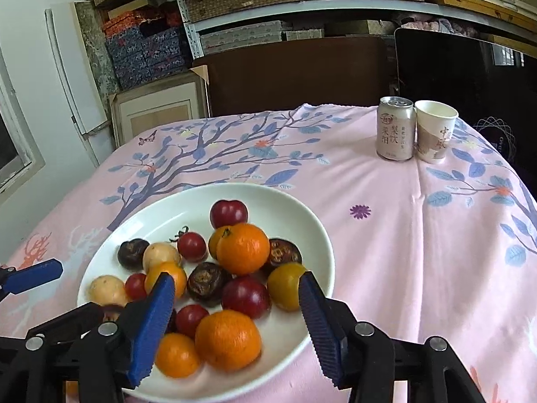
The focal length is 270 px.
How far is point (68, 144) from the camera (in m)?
1.22
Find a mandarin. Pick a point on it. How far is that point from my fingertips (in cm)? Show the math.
Where the fingertips would meet: at (240, 283), depth ≈ 12.9 cm
Mandarin: at (244, 244), depth ≈ 20.4 cm
Forward = object depth − fingertip depth = 20.4 − 12.9 = 7.5 cm
Right of the fingertips ≈ 0.4 cm
Down from the fingertips ≈ -1.0 cm
Straight-line distance = √(forward² + right² + down²) = √(7.5² + 0.4² + (-1.0)²) = 7.6 cm
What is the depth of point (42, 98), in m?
1.02
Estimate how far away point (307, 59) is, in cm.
97.2
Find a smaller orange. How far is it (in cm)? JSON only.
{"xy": [167, 265], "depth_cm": 22.9}
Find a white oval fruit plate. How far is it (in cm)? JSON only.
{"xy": [275, 213], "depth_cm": 28.6}
